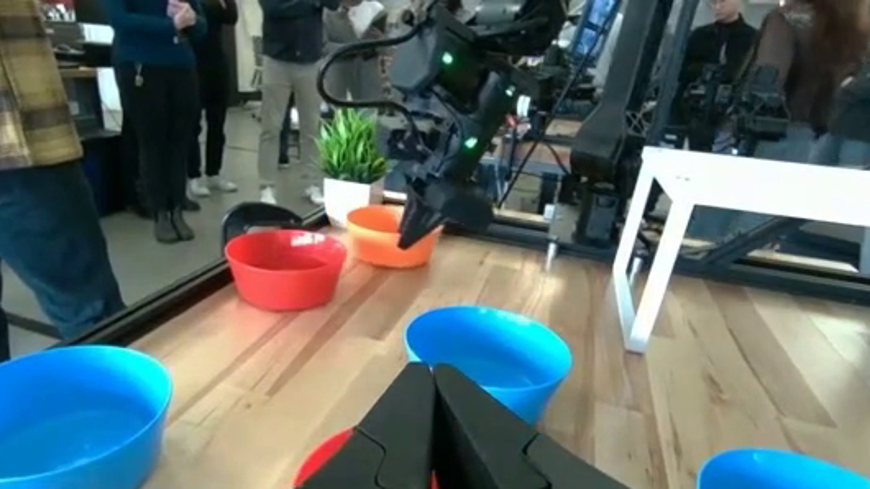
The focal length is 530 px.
- Is the gripper currently to the right of the blue bowl near (41, 434), so that it must move left?
- yes
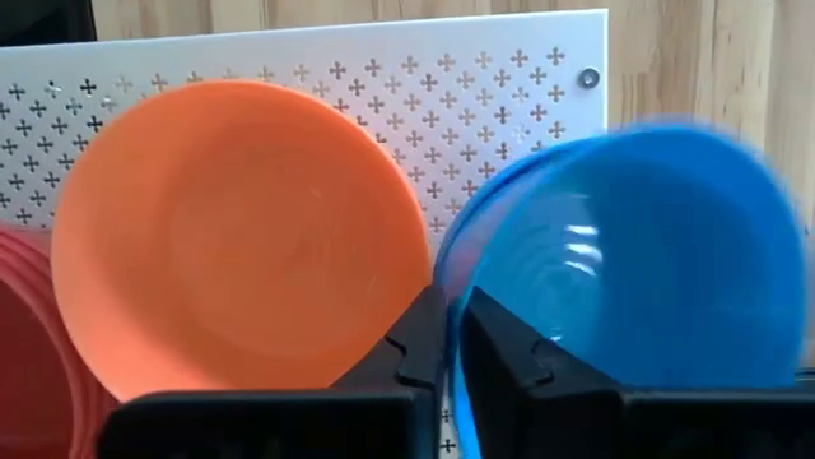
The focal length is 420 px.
- Is the gripper currently to the right of the orange mini bowl near (242, 254), so that it must move left?
- yes
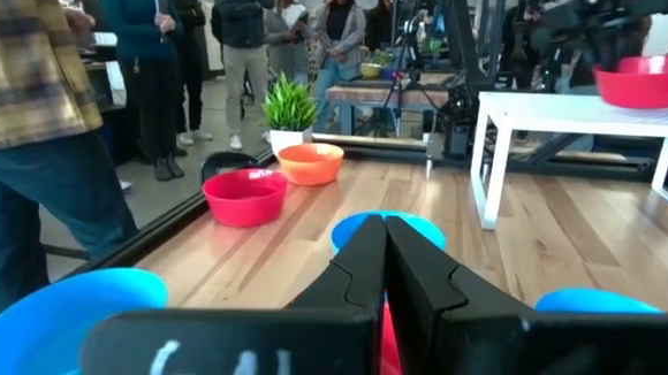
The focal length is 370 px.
- Is the gripper currently to the right of the blue bowl near (36, 334), so that it must move left?
- yes
